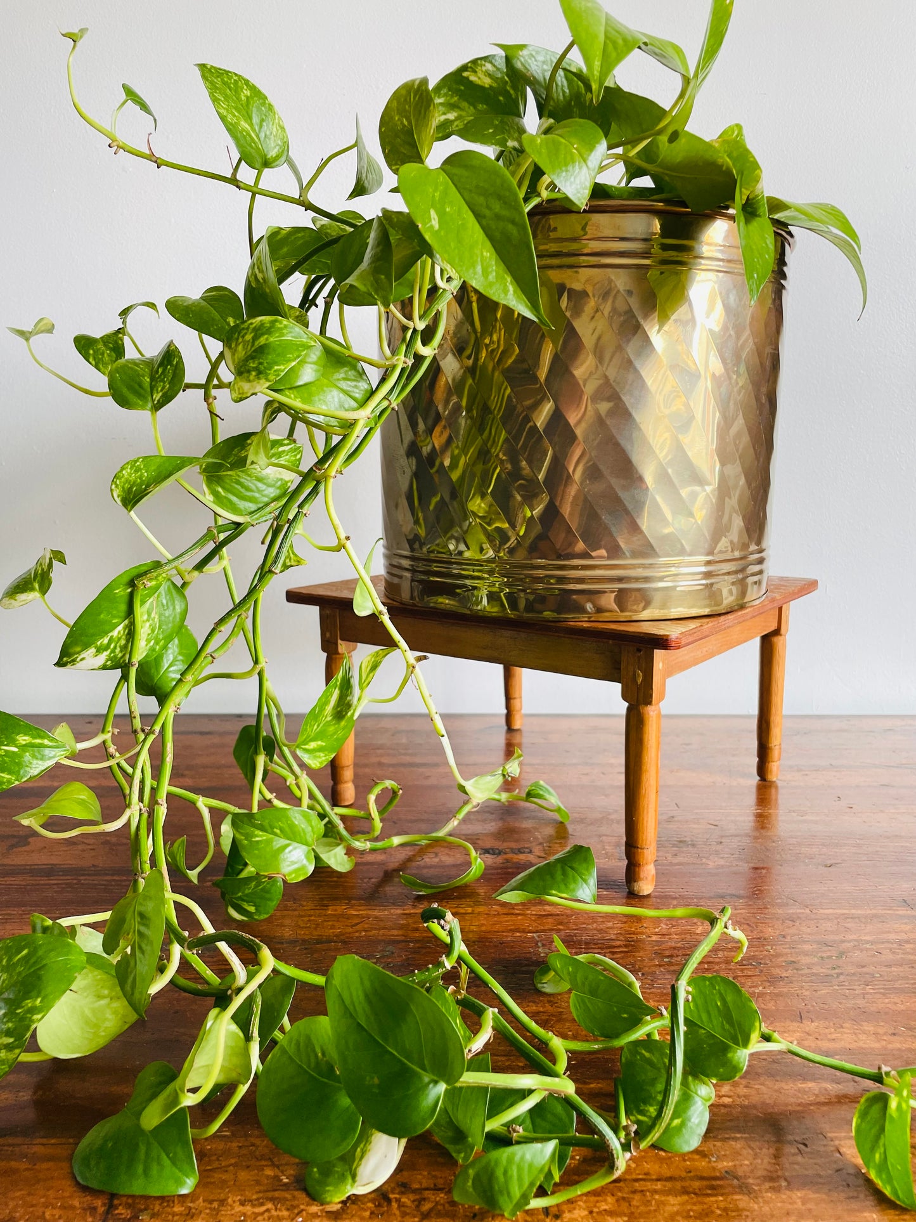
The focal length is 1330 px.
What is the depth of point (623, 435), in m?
0.82
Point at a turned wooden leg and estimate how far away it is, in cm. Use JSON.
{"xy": [643, 763], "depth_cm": 83.7}
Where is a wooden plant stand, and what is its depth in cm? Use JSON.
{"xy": [594, 661], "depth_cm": 84.5}
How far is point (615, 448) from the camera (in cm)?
81.9
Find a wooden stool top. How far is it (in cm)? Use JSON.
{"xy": [568, 628], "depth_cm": 83.6}
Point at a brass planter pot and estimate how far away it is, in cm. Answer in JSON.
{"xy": [595, 429], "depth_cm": 81.7}
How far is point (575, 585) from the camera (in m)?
0.84
